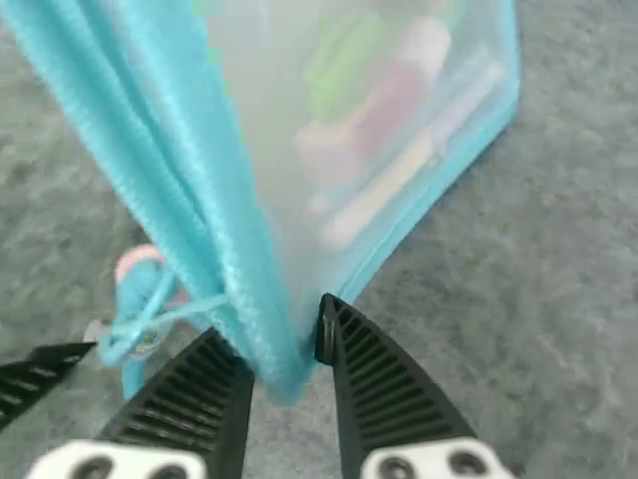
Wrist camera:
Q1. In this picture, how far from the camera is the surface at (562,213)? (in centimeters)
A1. 22.6 centimeters

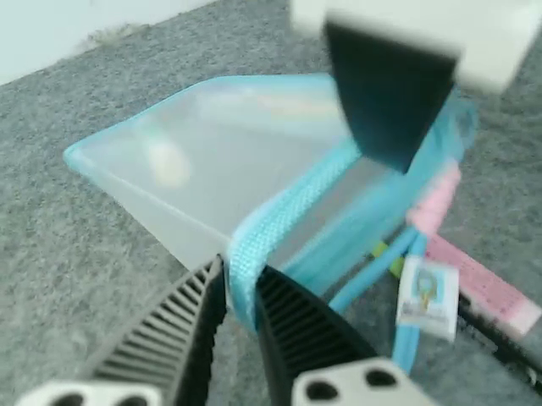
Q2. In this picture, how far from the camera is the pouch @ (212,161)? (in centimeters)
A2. 21.7 centimeters

